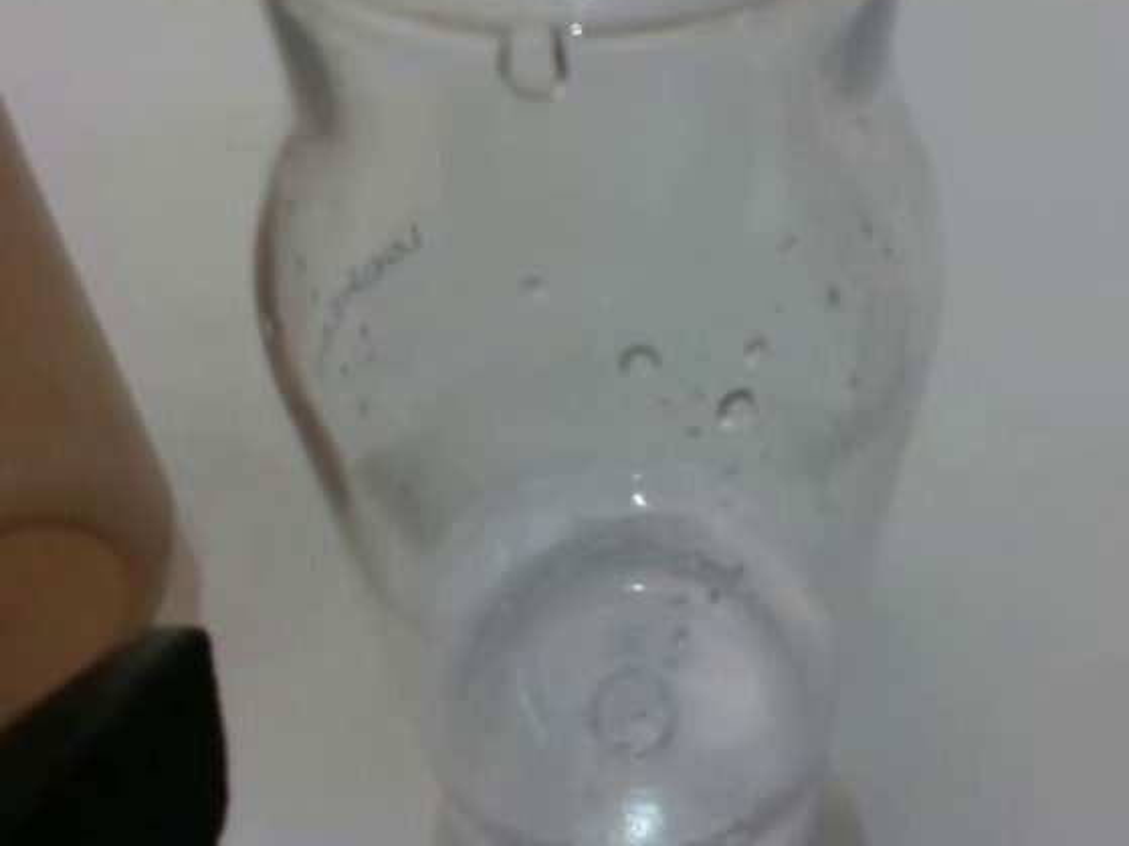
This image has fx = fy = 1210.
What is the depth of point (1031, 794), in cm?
18.5
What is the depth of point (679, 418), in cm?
23.5
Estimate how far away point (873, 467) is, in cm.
22.7
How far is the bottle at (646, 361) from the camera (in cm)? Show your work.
Real span ~ 13.3 cm
Opposite edges: (271, 361), (926, 361)
Apparent span = 926 - 271 = 655 px
Distance = focal length * real span / apparent span = 1210 * 13.3 / 655 = 24.6 cm
